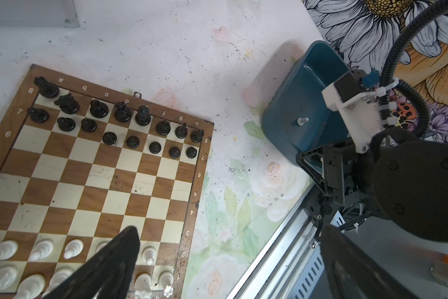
How far off is the board at x=60, y=187 from the hand's fingertips?
A. 0.231 metres
B. 0.667 metres
C. 1.134 metres
D. 0.392 metres
Answer:
A.
